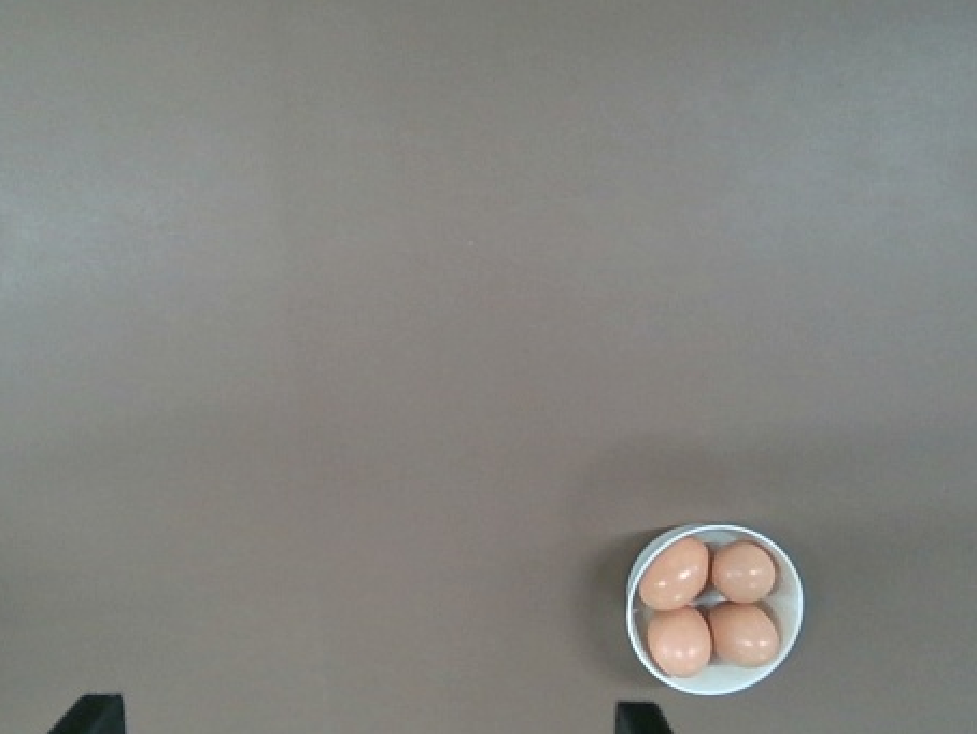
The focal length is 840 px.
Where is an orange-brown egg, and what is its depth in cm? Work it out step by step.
Pixel: (743, 631)
Edges: (713, 634), (777, 634)
Size in pixels = 777 − 713 = 64 px
Physical size ≈ 4.1 cm
Distance from the camera = focal length × physical size ÷ size in pixels = 840 × 4.1 ÷ 64 = 53.8 cm
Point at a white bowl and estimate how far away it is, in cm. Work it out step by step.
Pixel: (719, 679)
Edges: (627, 609), (801, 609)
Size in pixels = 801 − 627 = 174 px
Physical size ≈ 11.5 cm
Distance from the camera = focal length × physical size ÷ size in pixels = 840 × 11.5 ÷ 174 = 55.5 cm
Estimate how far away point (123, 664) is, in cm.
59.6
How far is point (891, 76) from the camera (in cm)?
54.9
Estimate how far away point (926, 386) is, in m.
0.579
